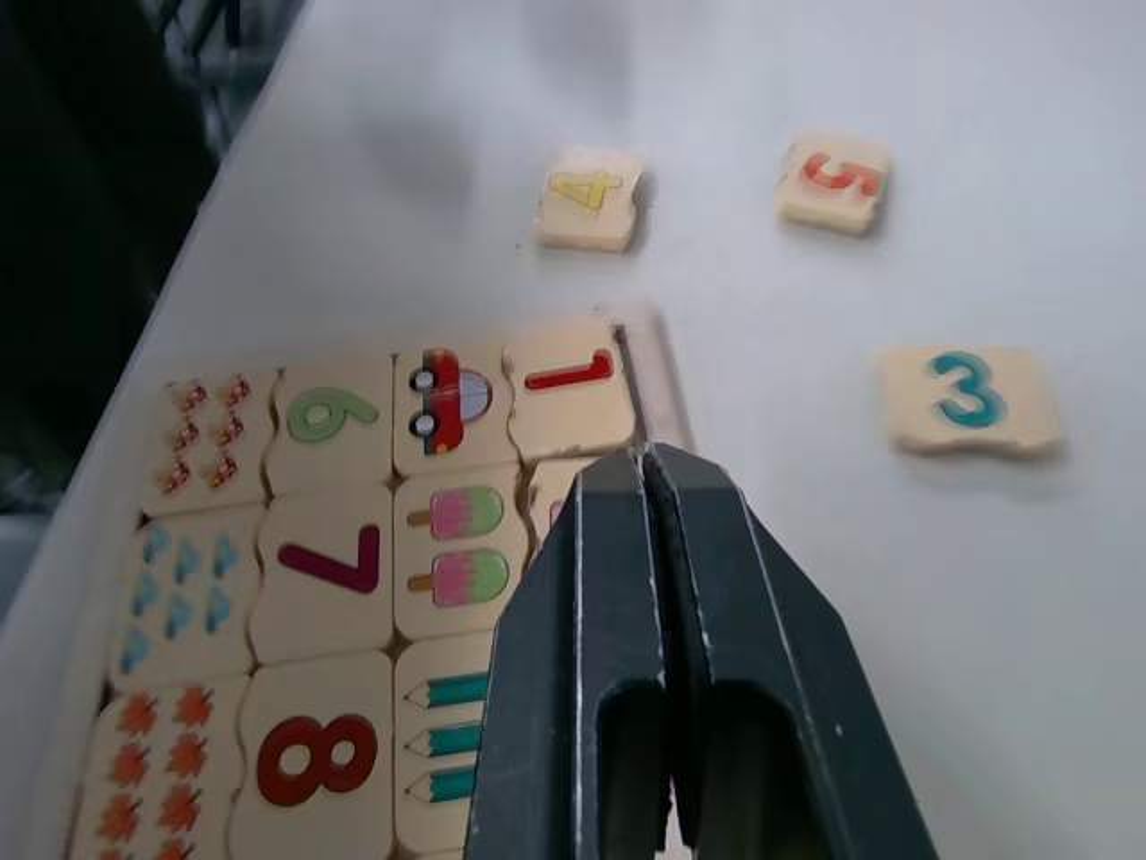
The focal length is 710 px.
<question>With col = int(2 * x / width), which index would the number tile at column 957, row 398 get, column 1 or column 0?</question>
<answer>column 1</answer>
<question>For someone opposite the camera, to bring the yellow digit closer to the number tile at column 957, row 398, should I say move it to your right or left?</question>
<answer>left</answer>
